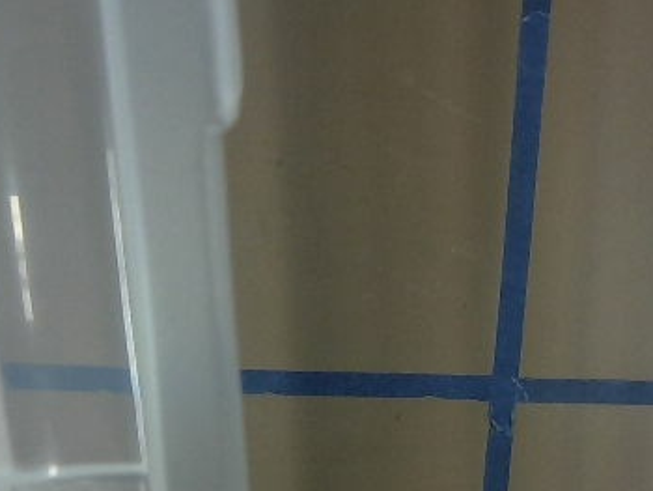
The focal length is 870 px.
Guess how far pixel (x=303, y=318) is from the lens.
[A] 12.5 inches [B] 41.3 inches [C] 22.7 inches
-> [A]
camera to pixel (x=385, y=60) distance pls
[A] 8.0 inches [B] 17.4 inches [C] 11.8 inches
-> [C]
Roughly how far is pixel (x=385, y=60) from pixel (x=303, y=318) in the actual scene?
[A] 21.5 inches [B] 3.8 inches [C] 6.7 inches [D] 12.0 inches
-> [B]
How far does pixel (x=291, y=150) lie from the point of view of this shot?
[A] 12.0 inches [B] 2.6 inches [C] 5.6 inches
-> [A]
depth from camera for pixel (x=646, y=178)
[A] 6.7 inches [B] 12.1 inches
-> [B]
